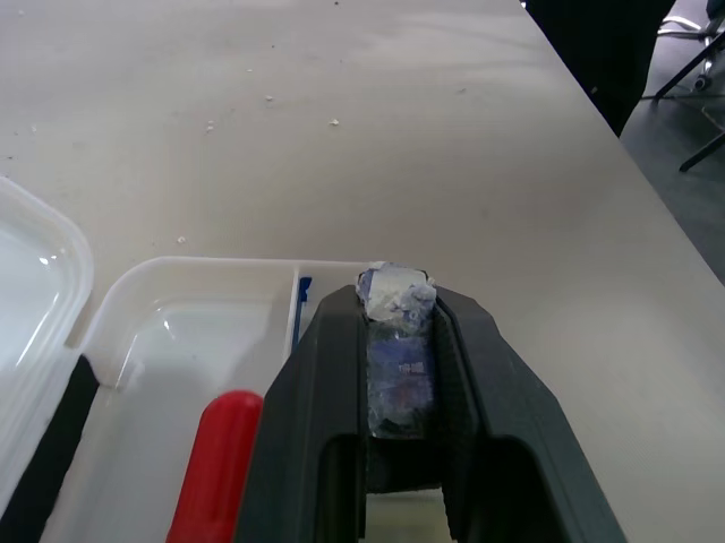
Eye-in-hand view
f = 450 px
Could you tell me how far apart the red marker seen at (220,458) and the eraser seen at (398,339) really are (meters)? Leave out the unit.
0.042

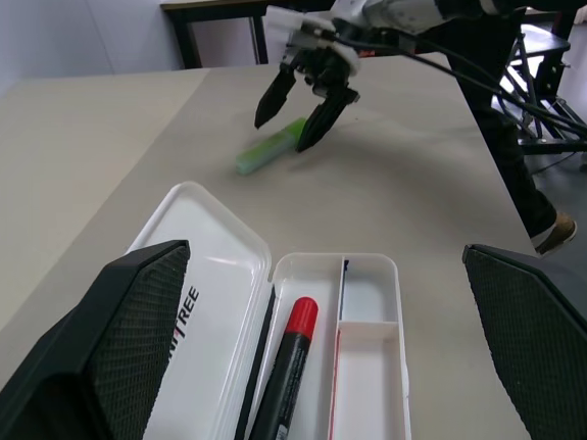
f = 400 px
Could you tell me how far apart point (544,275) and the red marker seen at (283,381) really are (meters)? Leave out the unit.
0.181

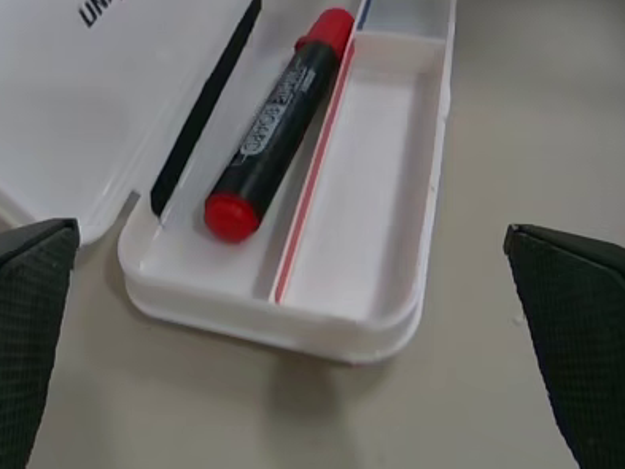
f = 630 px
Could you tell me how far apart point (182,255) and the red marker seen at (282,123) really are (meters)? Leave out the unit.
0.058

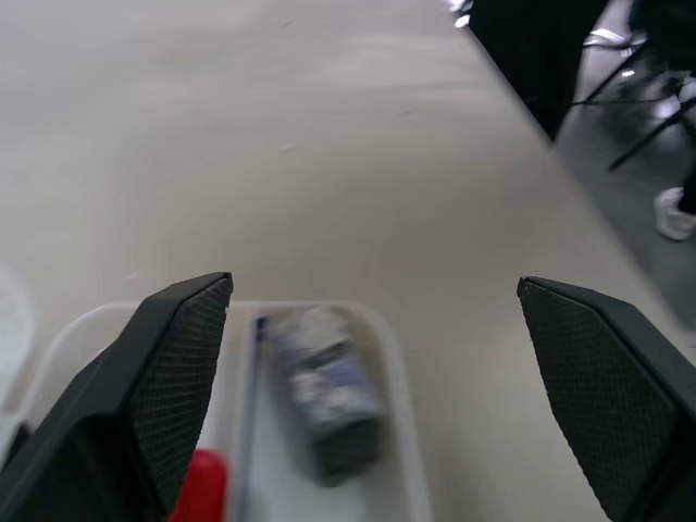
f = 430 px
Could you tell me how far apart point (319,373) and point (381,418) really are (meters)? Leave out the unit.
0.022

